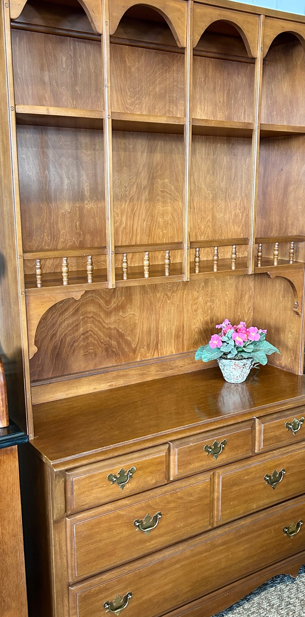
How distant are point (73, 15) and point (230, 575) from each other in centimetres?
212

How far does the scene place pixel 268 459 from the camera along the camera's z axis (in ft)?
7.31

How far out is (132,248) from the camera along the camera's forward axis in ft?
6.73

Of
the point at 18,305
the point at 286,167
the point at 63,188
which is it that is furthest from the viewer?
the point at 286,167

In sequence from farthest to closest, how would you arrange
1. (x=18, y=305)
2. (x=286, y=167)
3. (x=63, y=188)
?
(x=286, y=167), (x=63, y=188), (x=18, y=305)

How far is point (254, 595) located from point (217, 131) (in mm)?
1907

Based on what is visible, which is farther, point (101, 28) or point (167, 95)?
point (167, 95)

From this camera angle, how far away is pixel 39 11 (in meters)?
1.91

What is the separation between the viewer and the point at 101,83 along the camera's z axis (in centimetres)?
207

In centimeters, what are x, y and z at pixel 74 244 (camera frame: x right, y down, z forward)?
(-29, -24, 213)

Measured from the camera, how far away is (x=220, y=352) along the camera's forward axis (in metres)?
2.35

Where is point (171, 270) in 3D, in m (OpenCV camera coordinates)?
(0.07, -0.15, 2.19)

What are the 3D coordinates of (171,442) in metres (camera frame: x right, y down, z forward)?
(0.06, 0.46, 1.92)

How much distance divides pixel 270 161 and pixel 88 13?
43.2 inches

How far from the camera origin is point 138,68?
2.17 m

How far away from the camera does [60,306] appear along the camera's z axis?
7.04 ft

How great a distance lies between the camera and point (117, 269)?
215cm

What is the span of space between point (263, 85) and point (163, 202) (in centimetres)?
70

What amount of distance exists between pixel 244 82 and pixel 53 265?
3.79 feet

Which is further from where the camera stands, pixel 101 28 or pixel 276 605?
pixel 276 605

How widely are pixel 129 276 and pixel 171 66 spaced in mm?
860

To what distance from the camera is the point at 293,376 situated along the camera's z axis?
2.51 meters
